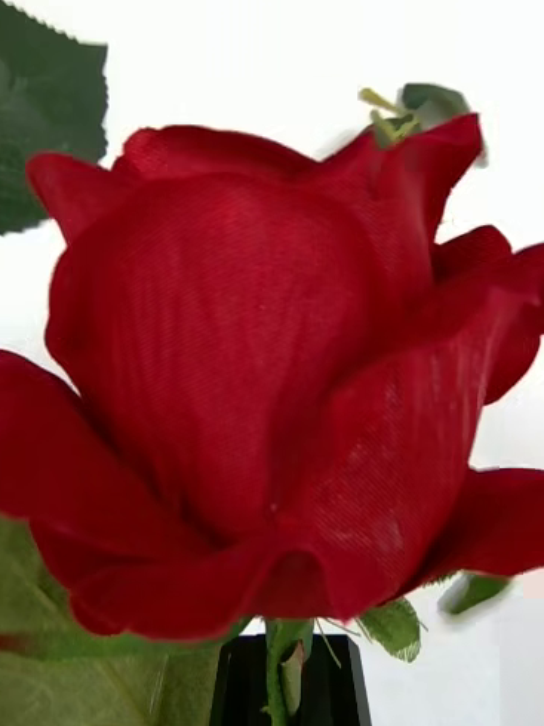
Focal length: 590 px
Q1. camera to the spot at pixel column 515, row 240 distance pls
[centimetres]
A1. 28

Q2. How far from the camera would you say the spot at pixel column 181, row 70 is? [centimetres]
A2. 26

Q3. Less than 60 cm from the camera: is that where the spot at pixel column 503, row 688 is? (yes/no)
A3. Yes

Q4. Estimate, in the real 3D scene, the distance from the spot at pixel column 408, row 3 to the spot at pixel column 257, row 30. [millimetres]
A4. 76

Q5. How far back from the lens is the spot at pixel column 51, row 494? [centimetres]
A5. 7

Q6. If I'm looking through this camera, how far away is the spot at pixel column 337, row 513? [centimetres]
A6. 6

